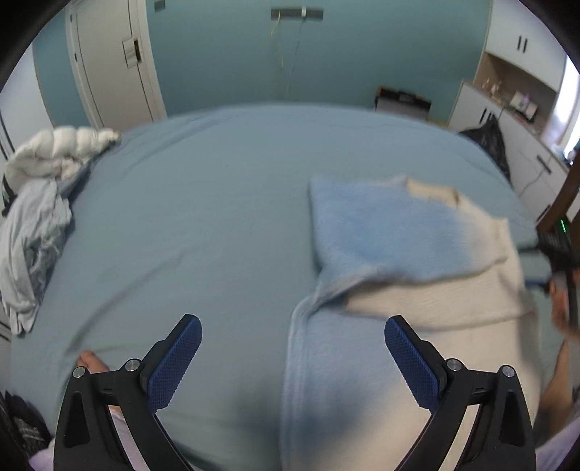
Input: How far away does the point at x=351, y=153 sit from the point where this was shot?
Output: 22.4 in.
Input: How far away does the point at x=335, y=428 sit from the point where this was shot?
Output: 9.1 in.
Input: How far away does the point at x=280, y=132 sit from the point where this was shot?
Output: 24.3 in.
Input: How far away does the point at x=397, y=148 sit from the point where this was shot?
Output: 24.1 in.
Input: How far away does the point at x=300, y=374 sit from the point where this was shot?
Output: 10.9 in.
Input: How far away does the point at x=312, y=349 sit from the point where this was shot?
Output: 11.7 in.
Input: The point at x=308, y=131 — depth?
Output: 24.6 in.
